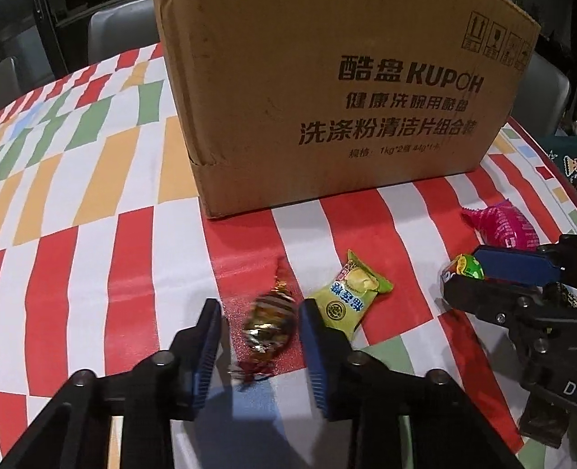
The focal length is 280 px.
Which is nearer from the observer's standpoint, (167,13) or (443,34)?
(167,13)

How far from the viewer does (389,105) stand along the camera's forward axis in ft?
0.408

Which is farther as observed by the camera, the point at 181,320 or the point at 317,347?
the point at 181,320

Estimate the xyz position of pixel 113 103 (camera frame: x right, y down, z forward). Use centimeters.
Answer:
(-20.3, -15.8, 25.5)

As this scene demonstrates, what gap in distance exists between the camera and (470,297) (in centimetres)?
11.3

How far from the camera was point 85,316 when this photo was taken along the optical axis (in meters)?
0.121

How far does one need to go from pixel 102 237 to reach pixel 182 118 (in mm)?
104

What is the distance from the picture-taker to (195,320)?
0.128 metres

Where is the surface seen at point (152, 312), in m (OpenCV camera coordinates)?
(-0.070, 0.041, 0.128)

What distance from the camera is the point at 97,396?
0.057 metres

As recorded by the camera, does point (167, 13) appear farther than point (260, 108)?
No

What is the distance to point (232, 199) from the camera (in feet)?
0.493

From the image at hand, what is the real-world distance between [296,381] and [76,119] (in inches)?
13.88

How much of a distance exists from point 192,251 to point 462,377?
0.555 feet

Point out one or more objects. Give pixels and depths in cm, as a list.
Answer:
- foil candy (269, 326): 11.7 cm

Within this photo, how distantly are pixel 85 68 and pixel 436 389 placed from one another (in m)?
0.644

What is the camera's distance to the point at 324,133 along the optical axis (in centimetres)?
13.0

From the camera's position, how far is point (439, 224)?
17.2cm
